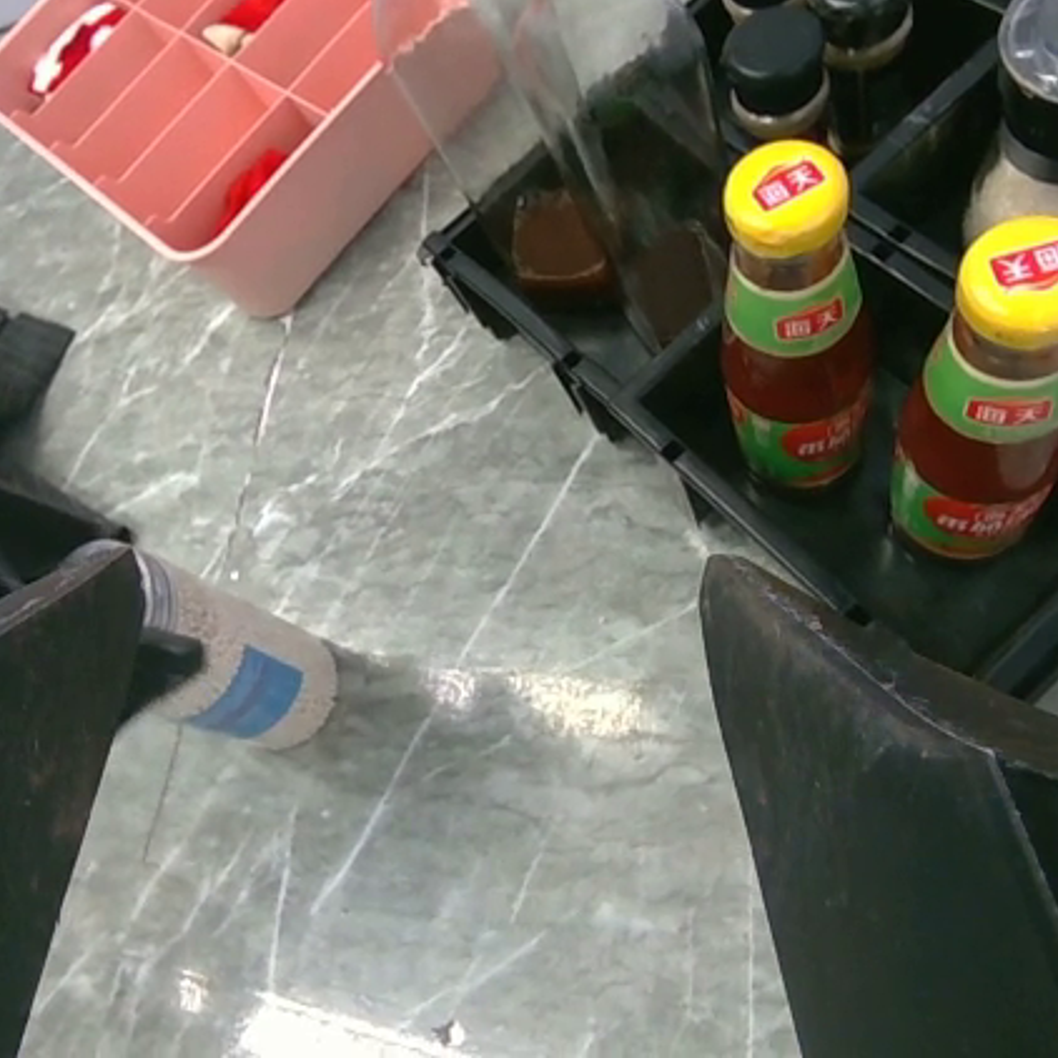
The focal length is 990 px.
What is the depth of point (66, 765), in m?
0.122
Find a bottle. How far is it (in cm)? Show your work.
Position in the image: (796, 332)
Endpoints: (725, 315), (866, 315)
Span in the image = 866 - 725 = 141 px
True span: about 4.5 cm
Depth = focal length * true span / span in the image = 990 * 4.5 / 141 = 31.6 cm
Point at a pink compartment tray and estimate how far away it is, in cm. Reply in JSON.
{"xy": [161, 119], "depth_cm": 64.7}
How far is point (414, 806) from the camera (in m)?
0.443
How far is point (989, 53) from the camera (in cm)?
39.4
